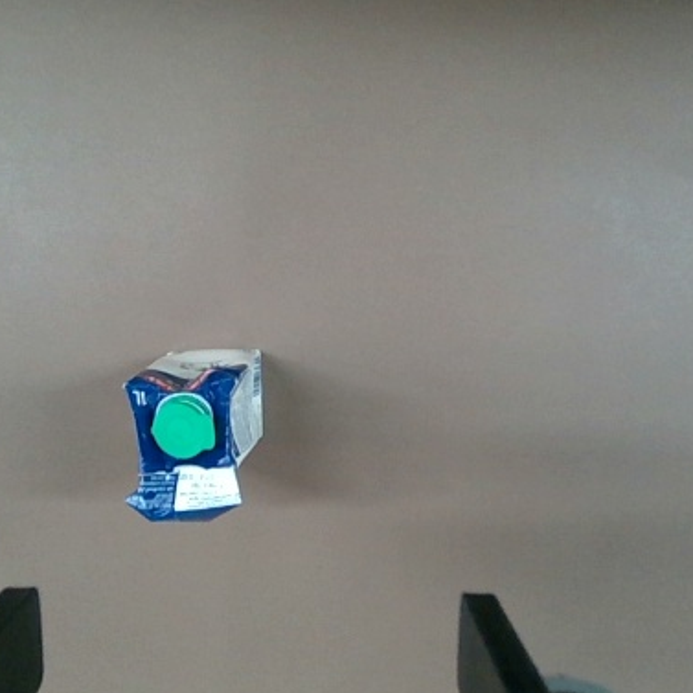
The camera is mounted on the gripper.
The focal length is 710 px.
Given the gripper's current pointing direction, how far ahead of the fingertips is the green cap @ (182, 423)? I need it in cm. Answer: roughly 20.8cm
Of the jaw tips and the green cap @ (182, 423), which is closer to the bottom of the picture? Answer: the jaw tips
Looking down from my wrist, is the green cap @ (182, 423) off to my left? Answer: yep
